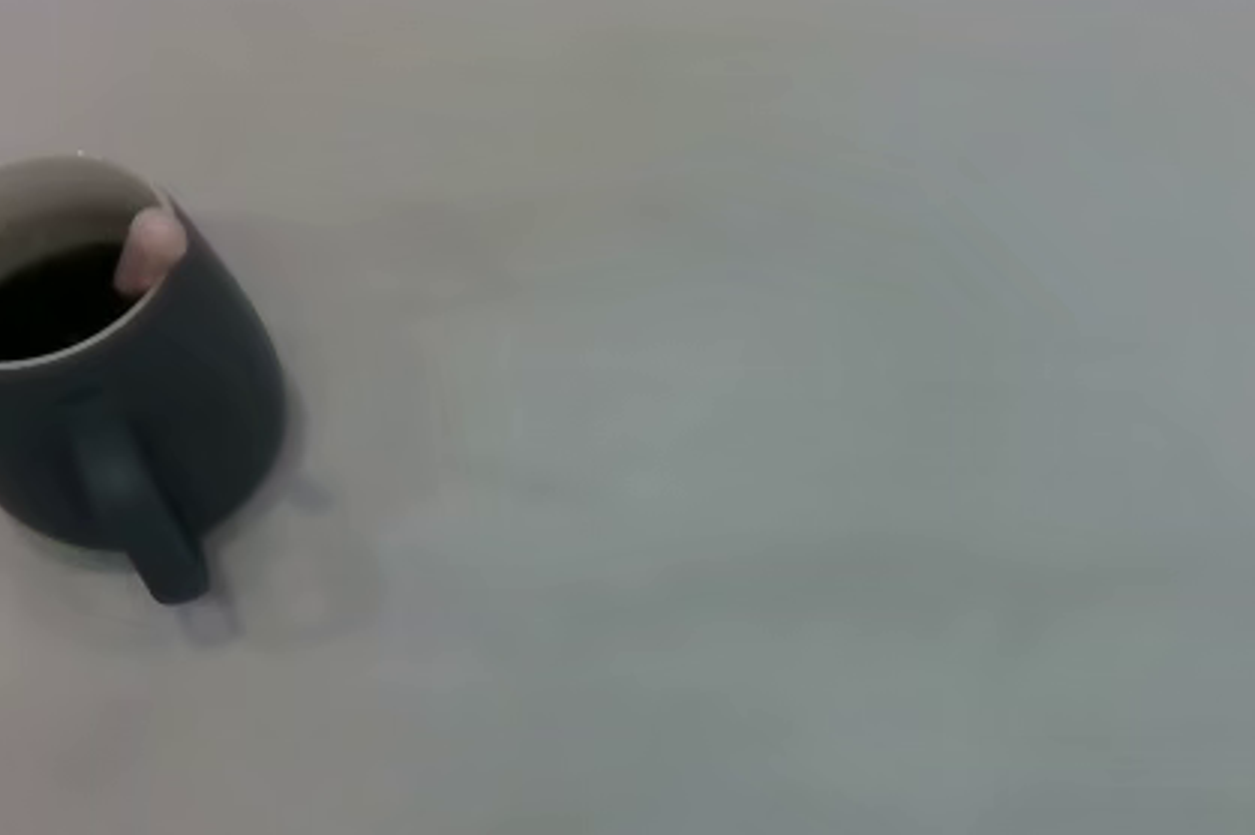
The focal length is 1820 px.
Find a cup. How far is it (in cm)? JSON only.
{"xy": [103, 361], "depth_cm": 48.3}
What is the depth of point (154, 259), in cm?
50.5
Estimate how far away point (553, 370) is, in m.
0.584
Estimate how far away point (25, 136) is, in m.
0.631
